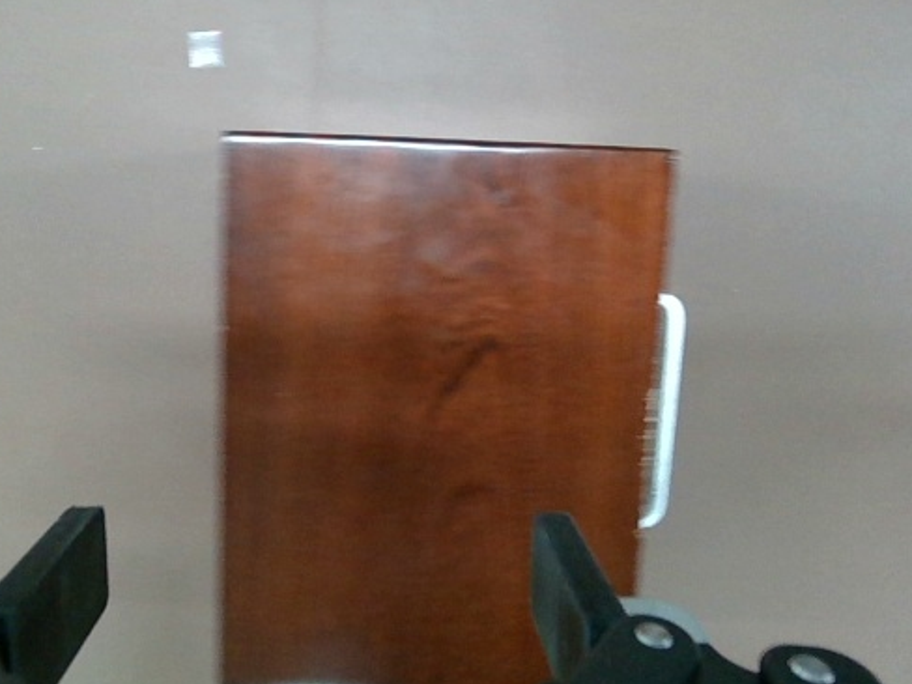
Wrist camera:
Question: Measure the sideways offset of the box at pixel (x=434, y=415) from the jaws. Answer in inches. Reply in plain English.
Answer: The left/right gap between the gripper fingers and the box at pixel (x=434, y=415) measures 2.0 in right.

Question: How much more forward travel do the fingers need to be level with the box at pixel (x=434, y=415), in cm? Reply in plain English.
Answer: The axial distance from the jaws to the box at pixel (x=434, y=415) is 25.8 cm.

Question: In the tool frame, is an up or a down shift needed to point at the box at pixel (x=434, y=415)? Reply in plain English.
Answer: For pointing at the box at pixel (x=434, y=415), the required vertical shift in the gripper's frame is down.

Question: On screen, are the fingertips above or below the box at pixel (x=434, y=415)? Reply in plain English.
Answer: The fingertips appear below the box at pixel (x=434, y=415) in the photo.

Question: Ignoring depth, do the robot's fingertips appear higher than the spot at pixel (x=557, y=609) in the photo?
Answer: Yes.

